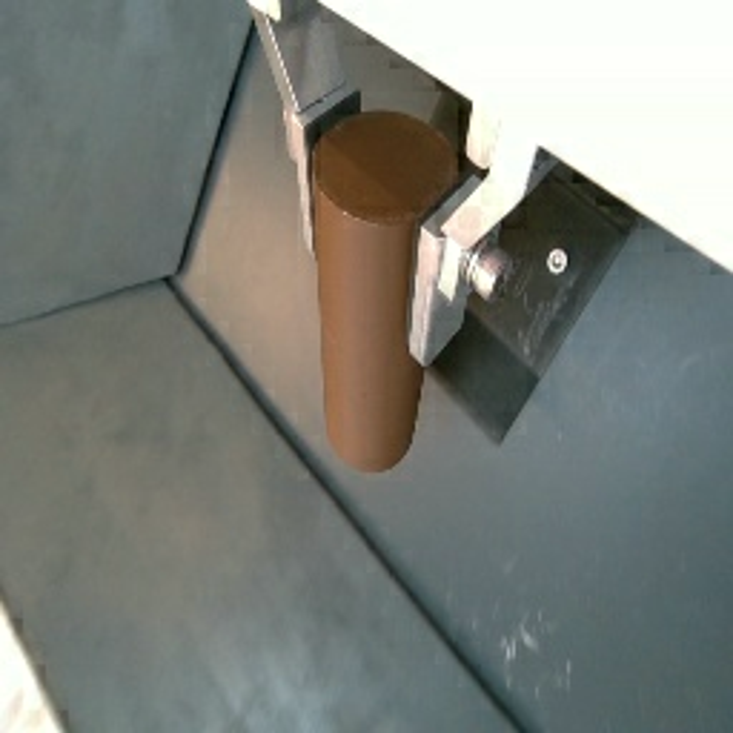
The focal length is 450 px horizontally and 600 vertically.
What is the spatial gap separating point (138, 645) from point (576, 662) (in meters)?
0.287

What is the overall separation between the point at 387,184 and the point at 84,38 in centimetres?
30.7

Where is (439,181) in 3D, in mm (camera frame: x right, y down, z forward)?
(22, -38, 122)

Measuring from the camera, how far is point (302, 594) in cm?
31.5

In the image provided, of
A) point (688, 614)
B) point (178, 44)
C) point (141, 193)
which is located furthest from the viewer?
point (141, 193)

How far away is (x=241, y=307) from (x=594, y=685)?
31.7 cm

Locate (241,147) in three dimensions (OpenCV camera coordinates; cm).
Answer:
(-9.1, -12.8, 34.7)

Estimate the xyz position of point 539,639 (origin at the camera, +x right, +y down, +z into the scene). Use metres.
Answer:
(0.115, 0.130, 0.281)

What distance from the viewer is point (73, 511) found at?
33.6 cm

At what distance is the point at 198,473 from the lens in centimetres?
34.4

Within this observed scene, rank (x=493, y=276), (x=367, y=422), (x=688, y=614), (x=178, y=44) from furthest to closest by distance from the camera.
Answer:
(x=178, y=44) → (x=688, y=614) → (x=367, y=422) → (x=493, y=276)

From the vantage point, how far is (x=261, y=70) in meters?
0.328

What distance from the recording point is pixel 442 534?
305 millimetres

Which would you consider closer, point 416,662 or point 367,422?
point 367,422

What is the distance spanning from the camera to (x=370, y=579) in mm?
317

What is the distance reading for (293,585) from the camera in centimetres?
31.6

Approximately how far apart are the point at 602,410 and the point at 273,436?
0.756 feet

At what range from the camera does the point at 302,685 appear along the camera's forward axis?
0.296 metres

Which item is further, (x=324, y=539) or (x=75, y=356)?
(x=75, y=356)

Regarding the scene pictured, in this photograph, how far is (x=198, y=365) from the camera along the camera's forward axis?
37.5 cm

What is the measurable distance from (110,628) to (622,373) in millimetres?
351

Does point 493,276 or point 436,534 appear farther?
point 436,534

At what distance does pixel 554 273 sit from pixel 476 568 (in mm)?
151
